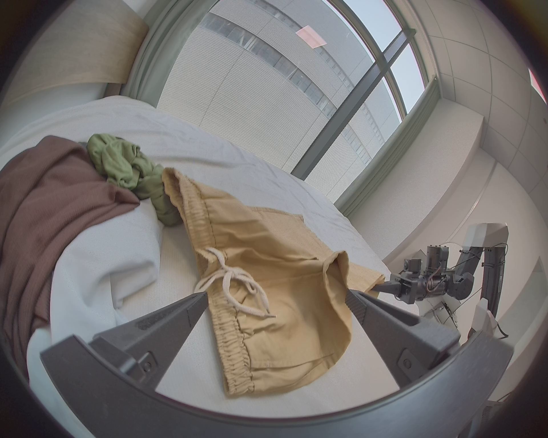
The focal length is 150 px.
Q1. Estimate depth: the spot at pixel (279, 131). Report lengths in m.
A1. 1.164 meters

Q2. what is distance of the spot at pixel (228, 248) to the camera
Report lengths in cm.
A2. 19.3 centimeters

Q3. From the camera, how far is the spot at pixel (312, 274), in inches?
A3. 10.3 inches

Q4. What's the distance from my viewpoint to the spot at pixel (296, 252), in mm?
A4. 255 millimeters

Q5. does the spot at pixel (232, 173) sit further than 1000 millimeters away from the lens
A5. No

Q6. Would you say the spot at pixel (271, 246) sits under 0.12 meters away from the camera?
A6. No

